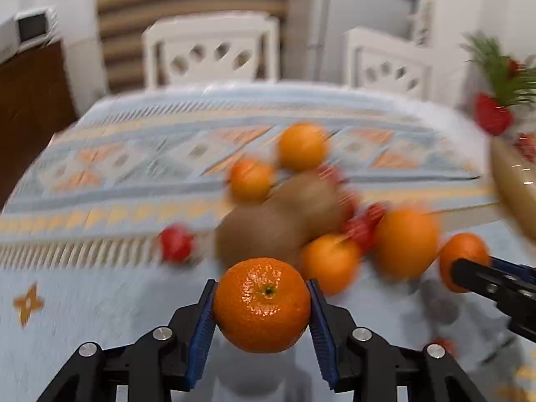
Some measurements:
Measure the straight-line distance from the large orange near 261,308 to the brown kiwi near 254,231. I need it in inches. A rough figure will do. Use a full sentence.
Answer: A straight line from the large orange near 261,308 to the brown kiwi near 254,231 would be 3 in long.
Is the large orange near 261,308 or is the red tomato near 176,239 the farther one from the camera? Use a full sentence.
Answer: Comparing how far the large orange near 261,308 and the red tomato near 176,239 are from the camera, the farther is the red tomato.
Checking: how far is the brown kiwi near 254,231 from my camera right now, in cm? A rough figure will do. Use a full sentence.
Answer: Relative to the camera, the brown kiwi near 254,231 sits at a depth of 16 cm.
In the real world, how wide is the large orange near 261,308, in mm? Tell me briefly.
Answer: The width of the large orange near 261,308 is 40 mm.
